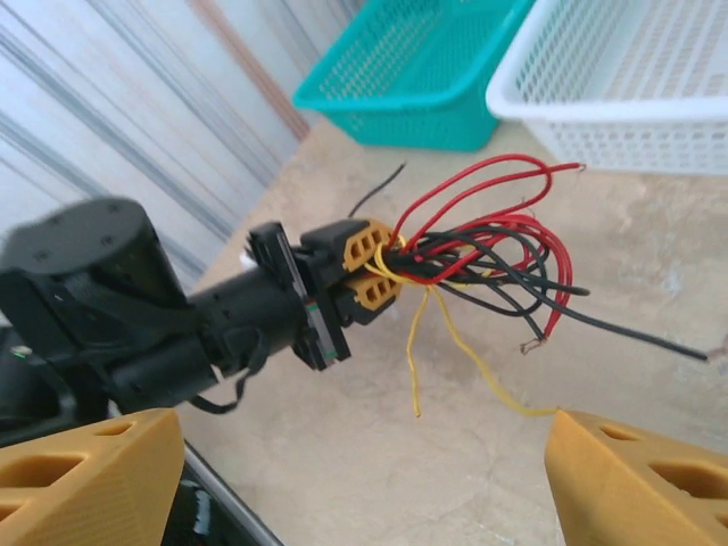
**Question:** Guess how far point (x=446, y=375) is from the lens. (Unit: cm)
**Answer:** Approximately 36.3 centimetres.

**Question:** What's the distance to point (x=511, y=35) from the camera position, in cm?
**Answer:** The camera is 40.8 centimetres from point (x=511, y=35).

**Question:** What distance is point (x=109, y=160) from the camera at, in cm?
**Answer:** About 58.6 centimetres.

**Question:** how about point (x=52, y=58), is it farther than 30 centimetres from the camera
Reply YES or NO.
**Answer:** YES

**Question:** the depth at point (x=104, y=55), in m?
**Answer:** Close to 0.558 metres.

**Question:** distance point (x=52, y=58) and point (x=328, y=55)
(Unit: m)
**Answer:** They're about 0.326 metres apart.

